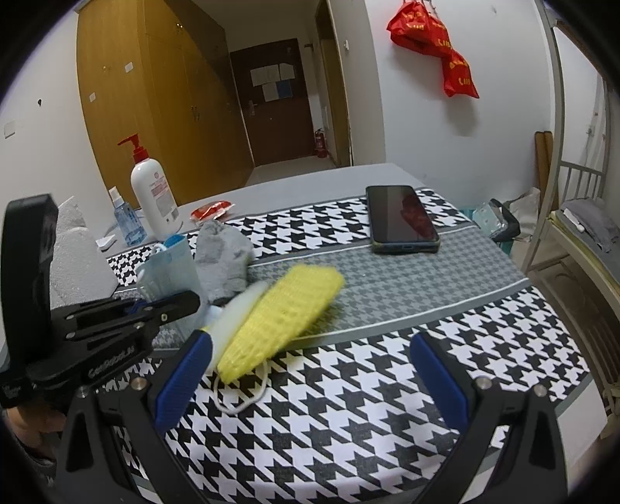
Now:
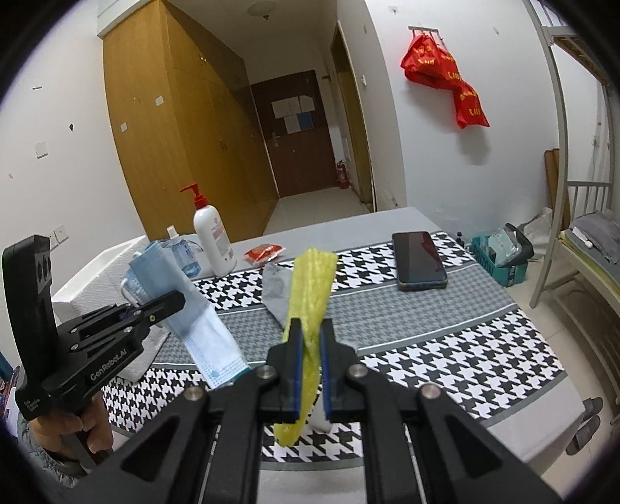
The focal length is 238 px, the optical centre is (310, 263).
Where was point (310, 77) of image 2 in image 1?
[292, 45]
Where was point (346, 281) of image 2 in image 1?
[302, 241]
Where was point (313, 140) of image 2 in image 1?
[291, 108]
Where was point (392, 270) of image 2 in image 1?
[365, 227]
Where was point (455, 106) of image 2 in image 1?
[443, 73]
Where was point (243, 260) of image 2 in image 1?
[189, 221]
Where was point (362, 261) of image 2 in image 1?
[326, 217]
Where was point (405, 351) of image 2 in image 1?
[381, 342]
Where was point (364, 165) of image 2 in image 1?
[343, 133]
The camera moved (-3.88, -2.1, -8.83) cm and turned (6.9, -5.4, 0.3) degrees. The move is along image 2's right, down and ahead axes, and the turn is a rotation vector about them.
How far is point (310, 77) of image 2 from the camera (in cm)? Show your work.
In image 1: (292, 45)
Lens distortion: too large to triangulate
Depth by eye ~ 288.9 cm
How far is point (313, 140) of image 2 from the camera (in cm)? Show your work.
In image 1: (291, 108)
Lens distortion: too large to triangulate
Depth by eye ~ 346.1 cm
